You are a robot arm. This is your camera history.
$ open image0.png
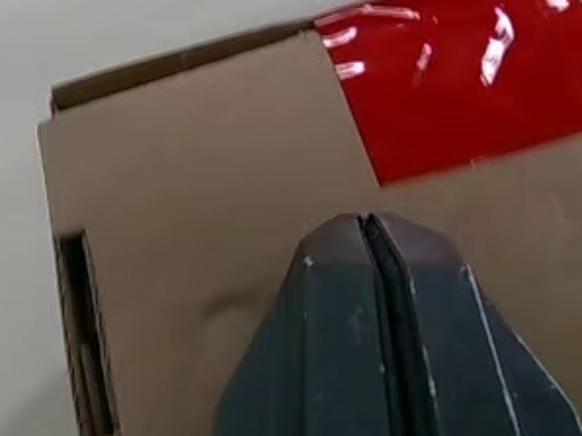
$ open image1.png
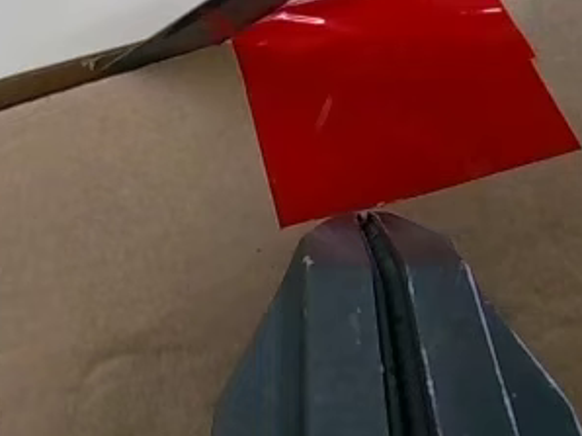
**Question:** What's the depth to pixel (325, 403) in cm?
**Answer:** 6.1 centimeters

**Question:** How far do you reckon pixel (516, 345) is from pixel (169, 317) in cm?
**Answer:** 5.1 centimeters

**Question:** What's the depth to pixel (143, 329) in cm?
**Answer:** 10.3 centimeters

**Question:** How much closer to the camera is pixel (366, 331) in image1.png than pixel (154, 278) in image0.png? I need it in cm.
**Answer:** 4.0 centimeters

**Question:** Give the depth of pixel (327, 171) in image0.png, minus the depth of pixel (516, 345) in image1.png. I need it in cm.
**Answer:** 4.4 centimeters

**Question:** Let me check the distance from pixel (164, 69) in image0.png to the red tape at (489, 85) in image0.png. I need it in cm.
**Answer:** 5.3 centimeters

